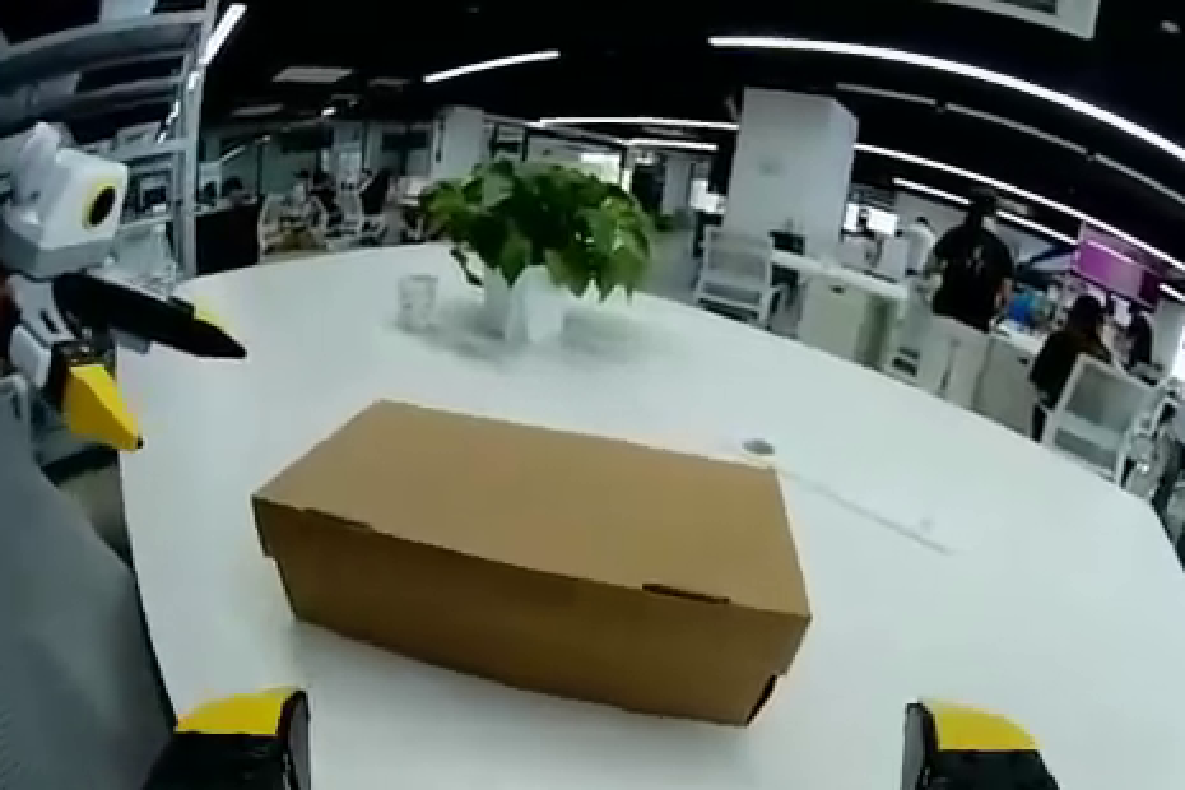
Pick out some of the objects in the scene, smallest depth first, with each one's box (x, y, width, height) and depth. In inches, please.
- brown cardboard box: [255, 400, 555, 324], 9.5 in
- green potted plant: [423, 161, 229, 180], 28.5 in
- white cup: [398, 275, 40, 56], 33.7 in
- gray mesh chair: [693, 229, 87, 100], 128.1 in
- white pillar: [724, 89, 135, 166], 190.9 in
- white pillar: [428, 107, 59, 74], 215.5 in
- white pillar: [660, 155, 33, 62], 216.1 in

